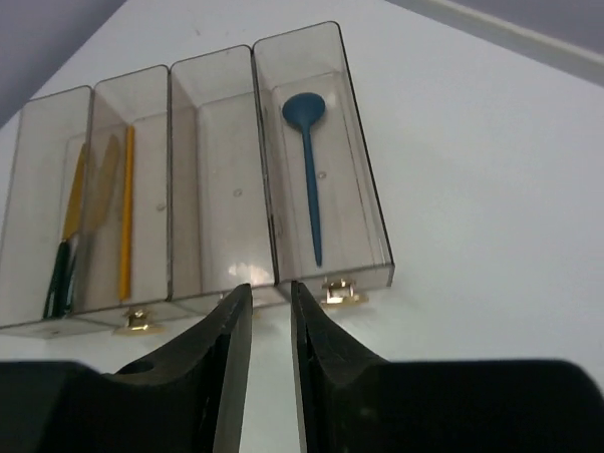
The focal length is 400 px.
Using the blue spoon seen at (x=304, y=108) as the anchor, say whether the orange stick seen at (x=125, y=239) is right or left of it in the image. Answer: Left
Looking across the image horizontally, which side of the dark green knife handle seen at (x=54, y=296) are the gripper fingers on? Answer: Right
Relative to the photo, should the dark green knife handle seen at (x=54, y=296) be pushed down or up so it arrives at the blue spoon seen at (x=304, y=108)? Answer: Up
Ignoring left and right, is the orange stick seen at (x=125, y=239) up or down from the blue spoon seen at (x=304, y=108) in the picture? Answer: Down
